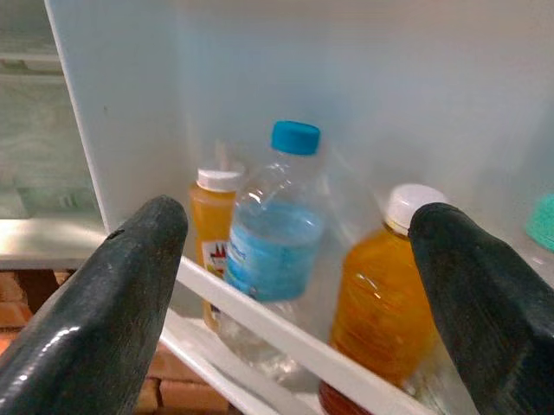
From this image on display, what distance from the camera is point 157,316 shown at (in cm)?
7.7

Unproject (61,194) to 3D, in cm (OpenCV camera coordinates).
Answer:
(-32.5, -1.4, 52.9)

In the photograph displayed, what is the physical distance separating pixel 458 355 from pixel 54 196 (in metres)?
0.592

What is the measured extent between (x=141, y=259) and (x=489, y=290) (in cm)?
6.6

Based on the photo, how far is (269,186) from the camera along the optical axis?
21.1 centimetres

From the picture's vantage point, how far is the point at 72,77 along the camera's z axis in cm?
22.3

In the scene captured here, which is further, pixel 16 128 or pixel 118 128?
pixel 16 128

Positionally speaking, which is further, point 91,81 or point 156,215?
point 91,81

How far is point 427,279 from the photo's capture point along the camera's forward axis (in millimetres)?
89

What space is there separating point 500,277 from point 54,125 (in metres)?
0.538

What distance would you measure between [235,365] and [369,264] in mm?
149

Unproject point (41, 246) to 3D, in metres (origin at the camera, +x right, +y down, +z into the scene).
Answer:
(-0.329, 0.060, 0.488)

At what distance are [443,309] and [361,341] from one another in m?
0.125

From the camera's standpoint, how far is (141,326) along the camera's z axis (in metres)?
0.068

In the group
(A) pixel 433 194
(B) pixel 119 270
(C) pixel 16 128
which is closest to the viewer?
(B) pixel 119 270

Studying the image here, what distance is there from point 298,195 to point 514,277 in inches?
5.87

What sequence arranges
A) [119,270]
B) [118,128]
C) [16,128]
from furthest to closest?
[16,128]
[118,128]
[119,270]

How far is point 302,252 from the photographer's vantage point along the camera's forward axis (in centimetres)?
20.9

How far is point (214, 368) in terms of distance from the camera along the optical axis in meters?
0.282

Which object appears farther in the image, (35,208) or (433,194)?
(35,208)

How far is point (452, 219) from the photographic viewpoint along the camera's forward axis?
0.282 ft

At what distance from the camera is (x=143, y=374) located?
2.83 inches

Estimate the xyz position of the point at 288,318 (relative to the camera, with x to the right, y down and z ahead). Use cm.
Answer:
(0.8, 7.7, 23.5)
